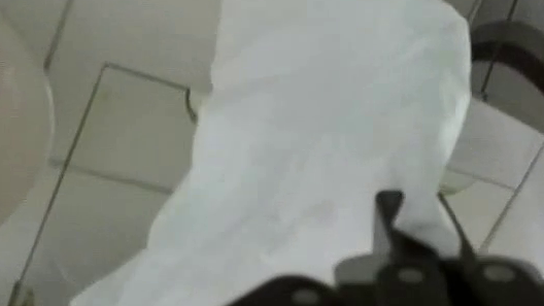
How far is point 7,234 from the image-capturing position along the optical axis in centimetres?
39.1

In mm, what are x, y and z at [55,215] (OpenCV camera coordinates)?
(-114, 33, 399)

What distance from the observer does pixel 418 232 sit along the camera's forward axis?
0.15m

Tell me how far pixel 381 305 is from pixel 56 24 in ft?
0.92

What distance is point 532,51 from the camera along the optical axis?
1.347ft

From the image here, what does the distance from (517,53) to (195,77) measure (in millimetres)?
179

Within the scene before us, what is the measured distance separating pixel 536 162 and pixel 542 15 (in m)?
0.15

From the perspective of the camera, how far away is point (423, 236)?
0.14 metres

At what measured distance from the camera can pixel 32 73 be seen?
316mm

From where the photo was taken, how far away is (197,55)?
39.1 cm

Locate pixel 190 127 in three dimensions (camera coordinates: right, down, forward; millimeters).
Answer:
(-44, -14, 407)

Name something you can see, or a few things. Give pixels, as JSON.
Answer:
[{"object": "towel", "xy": [336, 75]}]

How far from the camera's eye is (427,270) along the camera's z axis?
12.9 centimetres

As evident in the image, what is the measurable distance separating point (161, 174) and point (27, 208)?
7.1cm

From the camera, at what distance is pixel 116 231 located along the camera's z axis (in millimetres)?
417
